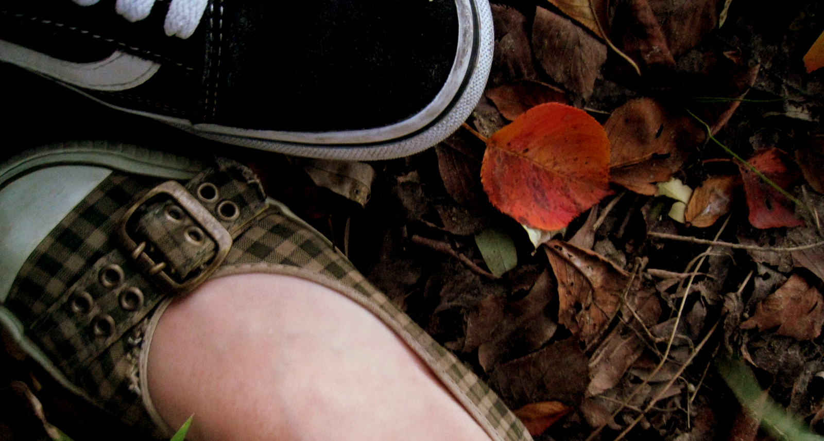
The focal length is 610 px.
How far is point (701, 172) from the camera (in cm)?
23.3
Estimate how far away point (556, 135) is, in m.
0.214
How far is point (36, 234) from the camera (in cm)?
18.6
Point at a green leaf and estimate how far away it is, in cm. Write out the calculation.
Position in the image: (497, 250)
Edges: (485, 229), (509, 270)
Span in the image = √((509 - 485)² + (270 - 229)²) = 48 px
Real span ≈ 1.7 cm
Depth = focal length × real span / span in the image = 610 × 1.7 / 48 = 21.6 cm
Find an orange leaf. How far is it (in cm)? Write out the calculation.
Position in the image: (546, 165)
Edges: (490, 200), (604, 133)
Span in the image = √((604 - 490)² + (200 - 133)²) = 132 px
Real span ≈ 4.7 cm
Depth = focal length × real span / span in the image = 610 × 4.7 / 132 = 21.7 cm
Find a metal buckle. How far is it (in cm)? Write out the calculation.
Position in the image: (198, 219)
Edges: (137, 201), (213, 271)
Span in the image = √((213 - 137)² + (271 - 201)²) = 103 px
Real span ≈ 3.1 cm
Depth = focal length × real span / span in the image = 610 × 3.1 / 103 = 18.4 cm
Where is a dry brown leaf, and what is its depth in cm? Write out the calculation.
Position in the image: (594, 290)
Edges: (545, 249), (648, 324)
Span in the image = √((648 - 545)² + (324 - 249)²) = 127 px
Real span ≈ 4.7 cm
Depth = focal length × real span / span in the image = 610 × 4.7 / 127 = 22.6 cm
